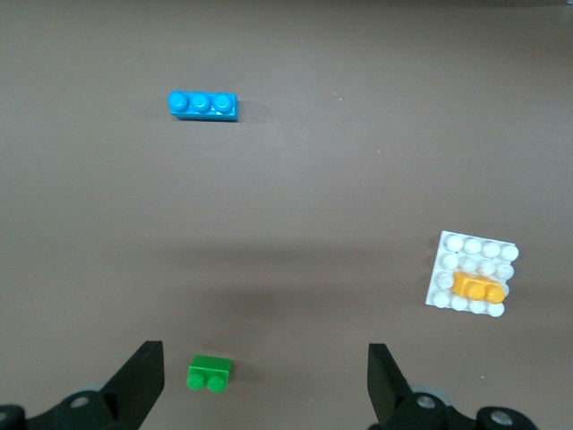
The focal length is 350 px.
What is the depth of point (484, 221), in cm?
57.7
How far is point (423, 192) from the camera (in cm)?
56.6
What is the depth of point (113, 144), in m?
0.539
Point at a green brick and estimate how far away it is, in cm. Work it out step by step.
Location: (209, 372)
Endpoints: (187, 371), (229, 376)
Apparent span = sqrt((229 - 187)^2 + (376 - 371)^2) = 42 px
Physical span ≈ 6.6 cm
Distance = focal length * physical span / apparent span = 350 * 6.6 / 42 = 55.0 cm
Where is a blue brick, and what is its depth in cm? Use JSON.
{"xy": [204, 105], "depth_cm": 49.1}
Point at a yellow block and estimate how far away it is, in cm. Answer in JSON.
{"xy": [477, 288], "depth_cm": 53.5}
